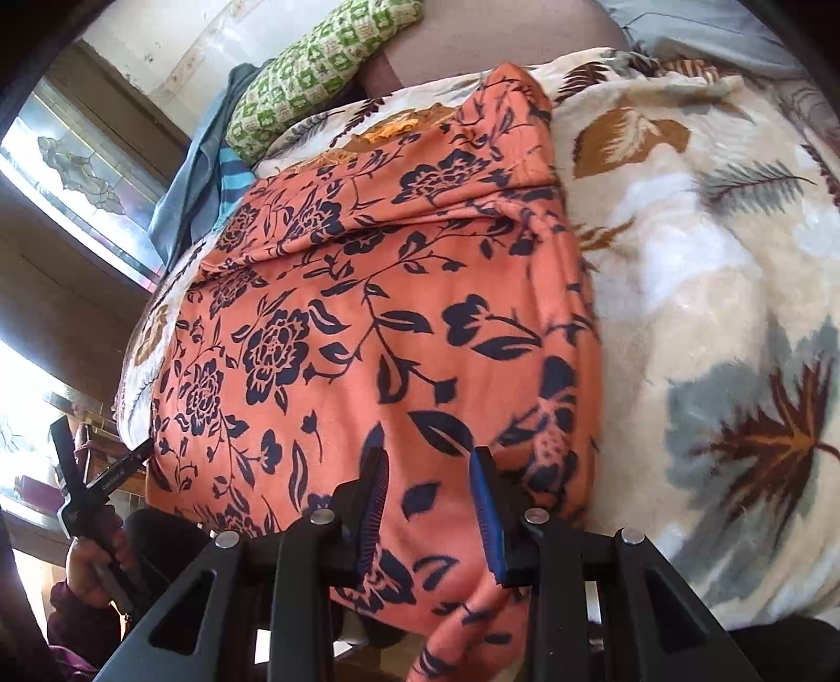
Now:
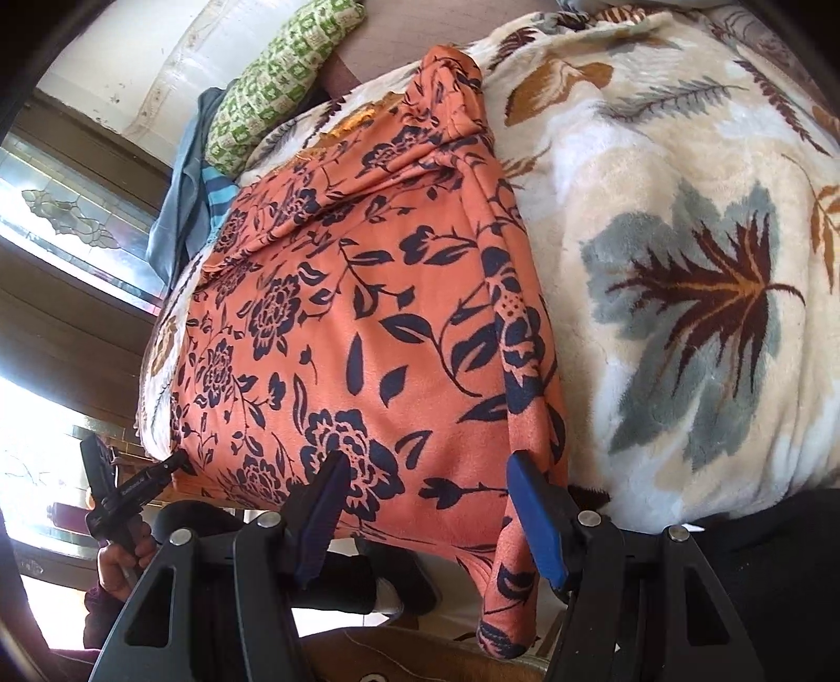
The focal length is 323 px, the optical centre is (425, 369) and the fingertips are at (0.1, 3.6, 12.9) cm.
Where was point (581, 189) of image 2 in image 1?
[686, 313]
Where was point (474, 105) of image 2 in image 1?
[548, 147]
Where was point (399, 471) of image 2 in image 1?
[413, 588]
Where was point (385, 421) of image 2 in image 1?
[404, 535]
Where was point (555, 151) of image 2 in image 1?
[648, 239]
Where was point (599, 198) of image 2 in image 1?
[706, 335]
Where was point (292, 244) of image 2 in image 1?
[305, 267]
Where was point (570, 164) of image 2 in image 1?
[672, 269]
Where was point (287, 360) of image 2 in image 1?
[286, 419]
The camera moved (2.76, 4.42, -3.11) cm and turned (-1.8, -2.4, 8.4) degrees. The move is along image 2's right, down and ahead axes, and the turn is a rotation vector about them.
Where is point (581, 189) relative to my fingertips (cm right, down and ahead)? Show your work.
Same point in image 1: (686, 313)
Lens distortion: too large to triangulate
Estimated depth: about 12.3 cm
Right of the camera: about 7.4 cm
Down from the camera: about -8.6 cm
Offset = (right, down, depth) - fingertips = (7.4, -8.6, 12.3) - (0.1, 3.6, 12.9) = (7.3, -12.2, -0.6) cm
Is that point where the fingertips would close? no
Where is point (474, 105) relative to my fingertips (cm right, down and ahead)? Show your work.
Same point in image 1: (548, 147)
Lens distortion: too large to triangulate
Estimated depth: about 18.9 cm
Right of the camera: about 3.9 cm
Down from the camera: about -20.9 cm
Offset = (right, down, depth) - fingertips = (3.9, -20.9, 18.9) - (0.1, 3.6, 12.9) = (3.8, -24.5, 6.0) cm
Is that point where the fingertips would close? no
